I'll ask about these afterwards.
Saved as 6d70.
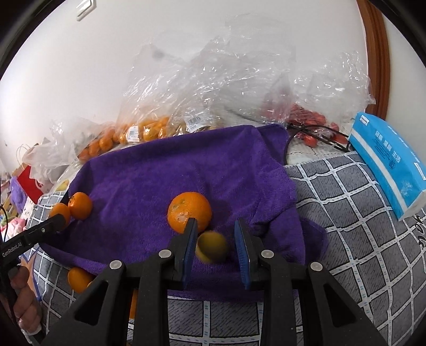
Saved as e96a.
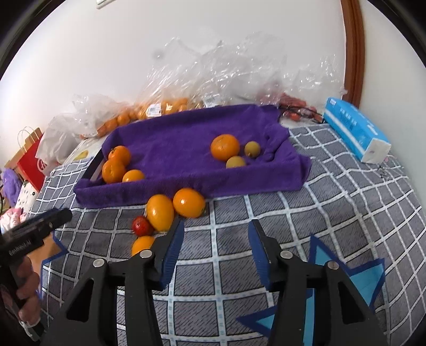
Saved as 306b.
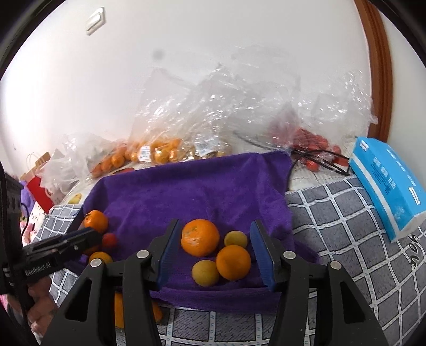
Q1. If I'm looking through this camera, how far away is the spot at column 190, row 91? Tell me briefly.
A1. Looks like 32.1 cm.

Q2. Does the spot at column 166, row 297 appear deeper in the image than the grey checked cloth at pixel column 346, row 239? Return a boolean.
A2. false

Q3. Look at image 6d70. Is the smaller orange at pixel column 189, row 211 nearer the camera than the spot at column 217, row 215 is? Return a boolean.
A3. true

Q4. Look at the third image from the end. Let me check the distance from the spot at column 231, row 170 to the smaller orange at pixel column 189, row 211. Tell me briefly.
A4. approx 9.3 cm

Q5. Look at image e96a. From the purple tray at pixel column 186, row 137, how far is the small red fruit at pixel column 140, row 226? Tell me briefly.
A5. Straight line: 19.4 cm.

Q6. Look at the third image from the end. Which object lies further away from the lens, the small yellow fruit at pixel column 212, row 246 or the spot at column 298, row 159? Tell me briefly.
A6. The spot at column 298, row 159, it's more distant.

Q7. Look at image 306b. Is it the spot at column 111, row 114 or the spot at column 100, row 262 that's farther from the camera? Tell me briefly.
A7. The spot at column 111, row 114 is further away.

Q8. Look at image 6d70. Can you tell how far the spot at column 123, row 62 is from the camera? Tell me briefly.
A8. It's about 29.4 cm away.

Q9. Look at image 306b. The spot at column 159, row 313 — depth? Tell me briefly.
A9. It's 11.2 cm away.

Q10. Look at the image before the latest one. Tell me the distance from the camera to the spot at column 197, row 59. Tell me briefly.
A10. The spot at column 197, row 59 sits about 34.9 cm away.

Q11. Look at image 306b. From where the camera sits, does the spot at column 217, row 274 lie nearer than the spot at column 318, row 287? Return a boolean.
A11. false

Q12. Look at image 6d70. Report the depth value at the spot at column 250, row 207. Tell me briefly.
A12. The spot at column 250, row 207 sits about 15.8 cm away.

